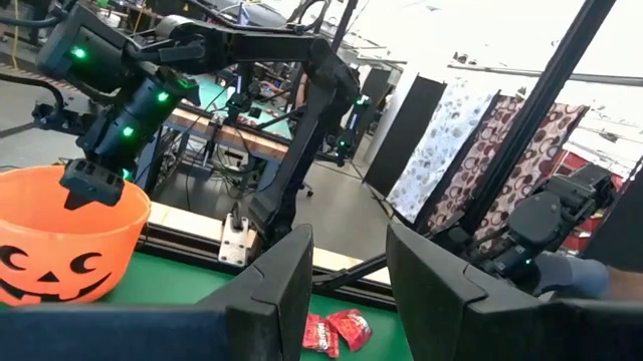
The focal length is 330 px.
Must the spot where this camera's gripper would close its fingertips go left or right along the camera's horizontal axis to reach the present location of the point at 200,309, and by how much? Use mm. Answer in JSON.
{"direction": "left", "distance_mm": 23}

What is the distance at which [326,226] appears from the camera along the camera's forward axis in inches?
118.79

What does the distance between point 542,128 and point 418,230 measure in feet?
5.04

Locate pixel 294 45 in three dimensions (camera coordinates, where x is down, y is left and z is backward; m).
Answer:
(-0.193, 0.040, -0.454)

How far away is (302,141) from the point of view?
21.79 inches

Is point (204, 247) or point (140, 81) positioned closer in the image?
point (140, 81)

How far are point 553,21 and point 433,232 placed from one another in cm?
443.4

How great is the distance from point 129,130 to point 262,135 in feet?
4.44

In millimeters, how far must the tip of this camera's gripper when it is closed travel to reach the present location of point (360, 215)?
3534

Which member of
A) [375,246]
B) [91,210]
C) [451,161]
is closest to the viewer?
[91,210]

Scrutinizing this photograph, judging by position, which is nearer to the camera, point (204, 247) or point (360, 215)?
point (204, 247)

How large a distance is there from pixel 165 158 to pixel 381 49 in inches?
154.45

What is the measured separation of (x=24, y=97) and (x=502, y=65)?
5.34 meters

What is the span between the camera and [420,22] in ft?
16.09

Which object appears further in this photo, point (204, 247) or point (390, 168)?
point (390, 168)

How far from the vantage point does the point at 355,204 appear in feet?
12.73

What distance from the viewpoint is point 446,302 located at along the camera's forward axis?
66mm

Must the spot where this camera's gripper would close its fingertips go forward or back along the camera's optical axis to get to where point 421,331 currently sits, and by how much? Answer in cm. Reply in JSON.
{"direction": "back", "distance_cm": 3.1}

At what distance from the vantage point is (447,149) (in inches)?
133.07

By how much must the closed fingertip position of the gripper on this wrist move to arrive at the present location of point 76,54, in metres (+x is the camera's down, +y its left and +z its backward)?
(-0.142, 0.246, -0.198)

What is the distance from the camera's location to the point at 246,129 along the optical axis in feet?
5.57

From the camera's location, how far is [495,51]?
428.5 centimetres

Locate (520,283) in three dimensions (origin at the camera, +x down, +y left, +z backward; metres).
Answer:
(0.144, -0.284, -0.464)

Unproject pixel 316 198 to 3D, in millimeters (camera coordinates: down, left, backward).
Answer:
(161, 73, -3576)

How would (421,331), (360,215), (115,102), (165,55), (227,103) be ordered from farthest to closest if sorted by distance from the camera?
(360,215) → (227,103) → (115,102) → (165,55) → (421,331)

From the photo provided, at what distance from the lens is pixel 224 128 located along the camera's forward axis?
1.58m

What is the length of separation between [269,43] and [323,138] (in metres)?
0.18
